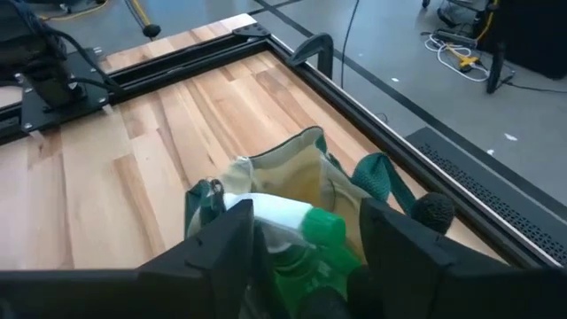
Gripper pointing at the green spray bottle seen at [312, 227] with under 21 mm of offset from its axis?
=> yes
The bag seen at [296, 172]: still ahead of the fingertips after they advance 200 mm in the direction they face?
=> no
